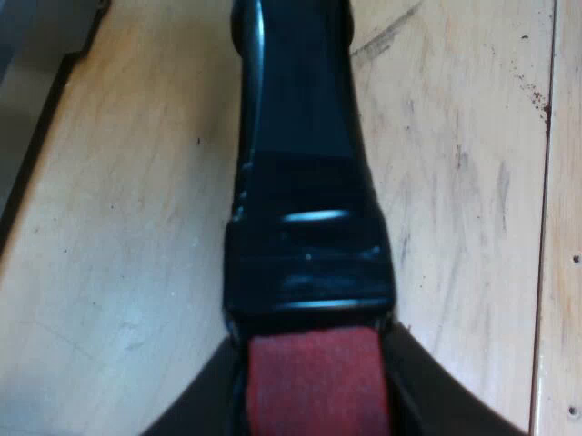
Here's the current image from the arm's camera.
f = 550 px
Find the distance between the spot at pixel <169, 243> and the camera.
[A] 1743 mm [B] 924 mm [C] 259 mm [D] 490 mm
-> C
Depth reading at the spot at pixel <499, 84>?
[A] 294 mm [B] 153 mm [C] 1090 mm [D] 566 mm
-> A
How far away does the spot at pixel <143, 142> sit from the point where this was shot?
[A] 1226 mm [B] 278 mm [C] 584 mm [D] 132 mm
-> B
Which one is more in the foreground, the spot at pixel <305, 114> or the spot at pixel <129, 278>?
[A] the spot at pixel <129, 278> [B] the spot at pixel <305, 114>
-> B
Let me check the distance from the spot at pixel <84, 223> to the spot at pixel <143, 142>.
[A] 50 mm [B] 189 mm [C] 121 mm [D] 78 mm
-> A
